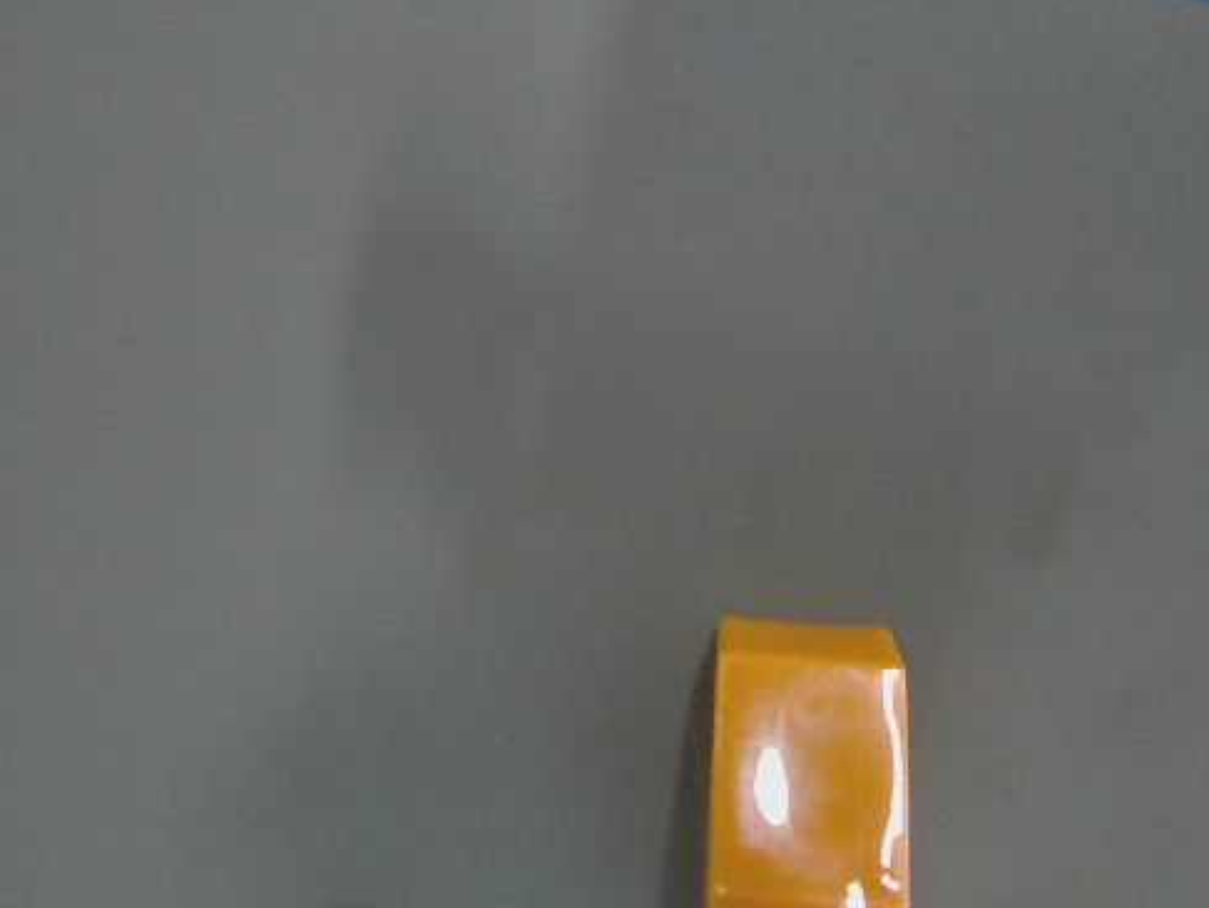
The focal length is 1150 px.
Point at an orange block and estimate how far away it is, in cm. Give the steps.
Location: (809, 715)
Opposite edges: (712, 762), (906, 762)
Apparent size = 906 - 712 = 194 px
True size: about 2.8 cm
Distance from the camera = focal length * true size / apparent size = 1150 * 2.8 / 194 = 16.6 cm
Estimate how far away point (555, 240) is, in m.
0.18
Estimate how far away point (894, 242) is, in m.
0.18
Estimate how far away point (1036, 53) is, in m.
0.18
